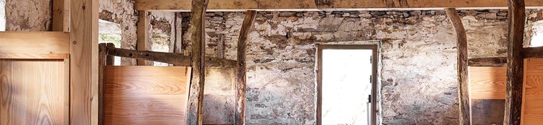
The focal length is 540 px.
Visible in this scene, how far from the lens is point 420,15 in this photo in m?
6.88

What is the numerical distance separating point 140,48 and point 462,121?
3.68 metres

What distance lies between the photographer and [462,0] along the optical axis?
5398mm

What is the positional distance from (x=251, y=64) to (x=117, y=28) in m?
2.02

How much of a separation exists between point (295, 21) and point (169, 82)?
142 inches

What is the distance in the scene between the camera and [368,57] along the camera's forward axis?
10506 millimetres

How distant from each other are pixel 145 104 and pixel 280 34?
3633 mm

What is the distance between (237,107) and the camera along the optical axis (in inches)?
234

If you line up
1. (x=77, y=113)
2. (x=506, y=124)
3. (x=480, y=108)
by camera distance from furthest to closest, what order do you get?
(x=480, y=108) → (x=506, y=124) → (x=77, y=113)

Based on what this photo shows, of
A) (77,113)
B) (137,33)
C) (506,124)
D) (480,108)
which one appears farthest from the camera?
(137,33)

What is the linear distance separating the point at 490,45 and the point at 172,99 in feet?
15.4

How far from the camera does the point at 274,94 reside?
286 inches

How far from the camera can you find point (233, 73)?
20.4 feet

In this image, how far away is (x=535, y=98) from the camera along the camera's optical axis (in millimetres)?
3321

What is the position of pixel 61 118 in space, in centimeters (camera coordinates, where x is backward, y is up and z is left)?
(-201, -20, 73)

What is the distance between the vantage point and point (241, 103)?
608 centimetres

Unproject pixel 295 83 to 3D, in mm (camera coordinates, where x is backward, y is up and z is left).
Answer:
(-7213, -276, -328)

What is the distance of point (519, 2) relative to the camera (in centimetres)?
364

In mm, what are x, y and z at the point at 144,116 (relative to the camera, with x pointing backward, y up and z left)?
(-3777, -363, 845)

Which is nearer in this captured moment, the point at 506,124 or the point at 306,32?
the point at 506,124

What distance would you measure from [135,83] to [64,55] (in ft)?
5.96

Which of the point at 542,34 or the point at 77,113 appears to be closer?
the point at 77,113

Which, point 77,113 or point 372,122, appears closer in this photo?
point 77,113
